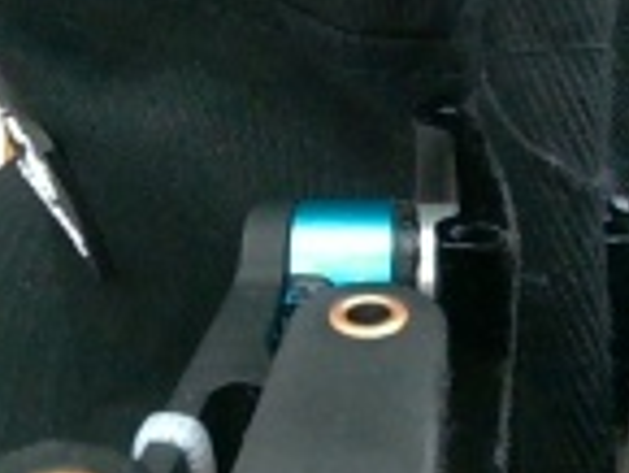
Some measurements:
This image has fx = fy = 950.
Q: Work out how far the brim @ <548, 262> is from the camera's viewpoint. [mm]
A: 81
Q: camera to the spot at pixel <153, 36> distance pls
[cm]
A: 14
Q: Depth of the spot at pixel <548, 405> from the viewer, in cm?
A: 8
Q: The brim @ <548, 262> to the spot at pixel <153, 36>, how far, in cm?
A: 8
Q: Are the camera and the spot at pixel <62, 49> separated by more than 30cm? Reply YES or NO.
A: NO
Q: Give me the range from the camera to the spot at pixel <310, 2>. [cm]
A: 13
